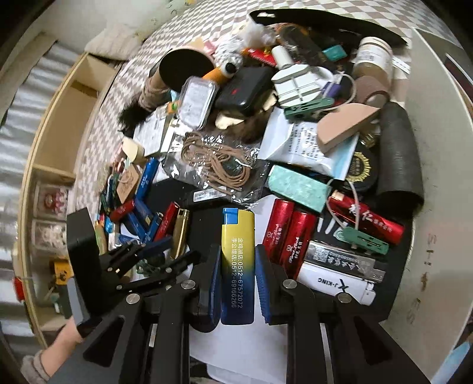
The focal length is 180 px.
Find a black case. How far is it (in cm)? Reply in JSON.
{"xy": [242, 96], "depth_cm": 18.3}
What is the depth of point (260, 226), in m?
0.186
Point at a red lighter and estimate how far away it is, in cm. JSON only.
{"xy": [303, 223], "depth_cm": 15.7}
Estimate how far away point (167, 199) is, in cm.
27.2
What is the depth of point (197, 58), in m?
0.192
